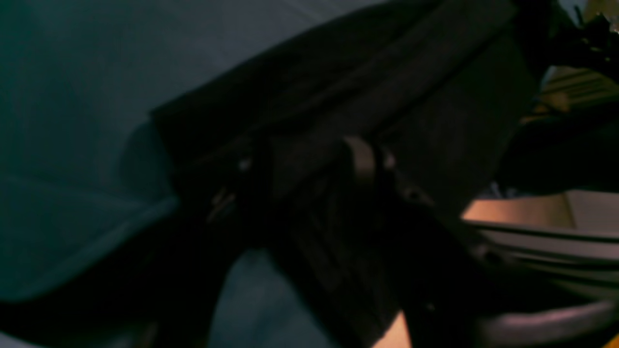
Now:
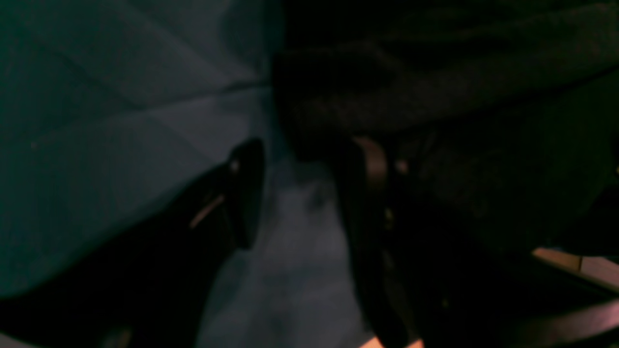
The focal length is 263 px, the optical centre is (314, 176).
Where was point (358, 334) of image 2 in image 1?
out of view
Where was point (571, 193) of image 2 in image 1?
[476, 166]
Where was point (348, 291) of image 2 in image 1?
[309, 321]
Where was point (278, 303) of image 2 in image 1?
out of view
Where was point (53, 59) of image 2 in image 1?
out of view
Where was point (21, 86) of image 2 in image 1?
out of view
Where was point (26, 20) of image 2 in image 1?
out of view
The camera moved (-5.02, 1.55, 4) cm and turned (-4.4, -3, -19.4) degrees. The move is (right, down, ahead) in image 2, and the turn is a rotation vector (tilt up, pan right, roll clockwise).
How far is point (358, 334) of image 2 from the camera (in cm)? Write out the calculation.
In image 1: out of view, so can't triangulate
Estimated depth ≈ 18.5 cm
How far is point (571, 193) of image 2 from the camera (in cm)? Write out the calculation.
In image 1: (476, 166)
Lens distortion: small
Without the rotation = (476, 166) rotated by (4.4, 3, 19.4) degrees = (492, 204)
Disparity in x = 492 - 571 = -79 px
Pixels from centre = 492 - 314 = 178 px
Depth = (focal length * move right - pixels from centre * move ahead) / disparity = (263 * (-5.02) - 178 * 4) / (-79) = (-1320.26 - 712) / (-79) = -2032.26 / (-79) = 25.7 cm
